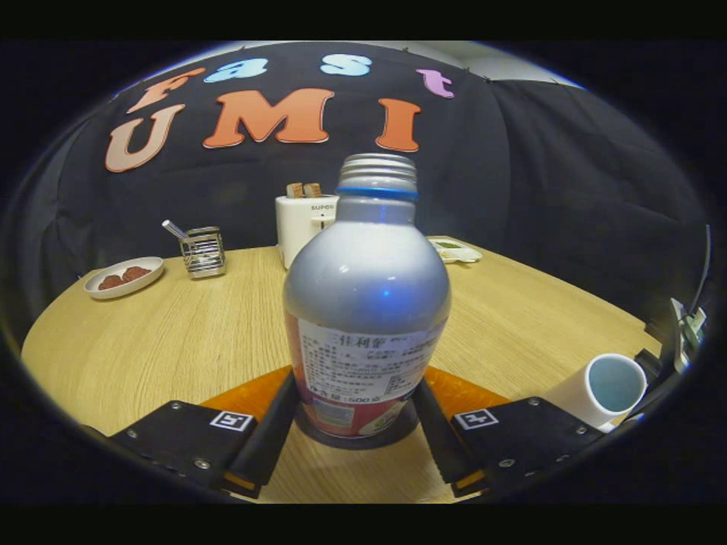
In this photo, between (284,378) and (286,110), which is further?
(286,110)

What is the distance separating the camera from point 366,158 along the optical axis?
82 mm

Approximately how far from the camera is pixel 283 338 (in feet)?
0.77

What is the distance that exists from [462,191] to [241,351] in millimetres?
684

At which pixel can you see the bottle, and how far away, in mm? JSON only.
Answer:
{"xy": [366, 302], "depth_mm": 76}

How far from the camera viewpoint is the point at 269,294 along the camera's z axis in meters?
0.33

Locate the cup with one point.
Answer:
(602, 390)

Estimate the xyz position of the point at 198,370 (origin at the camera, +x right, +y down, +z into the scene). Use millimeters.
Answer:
(-151, 102, 174)

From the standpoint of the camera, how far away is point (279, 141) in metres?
0.47

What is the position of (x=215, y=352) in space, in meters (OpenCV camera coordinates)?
(-0.146, 0.090, 0.202)

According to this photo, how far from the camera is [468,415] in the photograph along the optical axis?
73mm

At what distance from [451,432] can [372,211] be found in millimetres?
96

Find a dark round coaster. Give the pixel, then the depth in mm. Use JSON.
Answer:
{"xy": [354, 442], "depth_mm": 121}

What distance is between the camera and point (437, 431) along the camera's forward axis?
7.5cm

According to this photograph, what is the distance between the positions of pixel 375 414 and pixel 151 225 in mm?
693

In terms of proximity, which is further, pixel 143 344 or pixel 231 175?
pixel 231 175

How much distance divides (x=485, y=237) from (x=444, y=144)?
1.153 feet

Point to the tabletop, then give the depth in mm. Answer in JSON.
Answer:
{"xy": [198, 341], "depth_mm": 214}

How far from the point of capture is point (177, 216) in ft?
1.56

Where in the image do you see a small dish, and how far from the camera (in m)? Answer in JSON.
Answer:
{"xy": [455, 249], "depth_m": 0.538}

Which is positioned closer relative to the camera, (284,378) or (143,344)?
(284,378)

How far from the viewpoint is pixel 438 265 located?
0.289 ft
